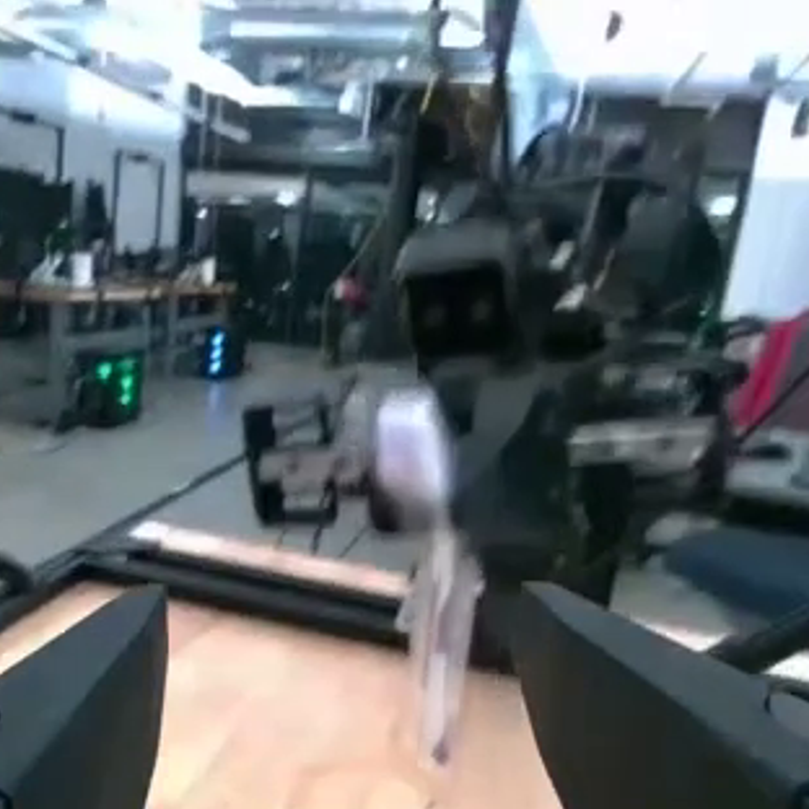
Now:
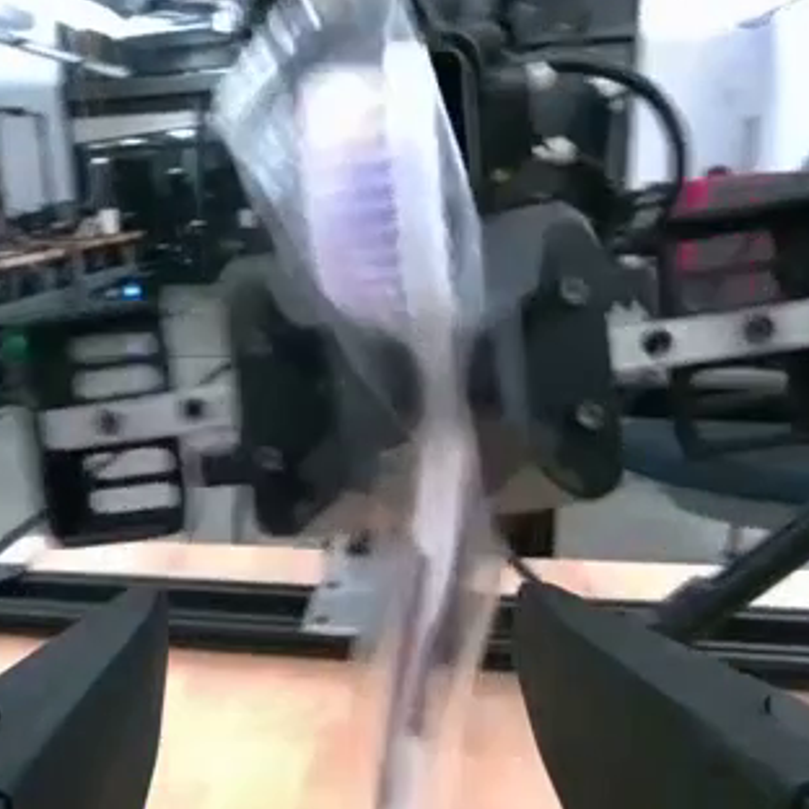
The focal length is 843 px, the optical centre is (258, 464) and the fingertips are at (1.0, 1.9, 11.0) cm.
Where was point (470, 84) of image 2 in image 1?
[594, 206]
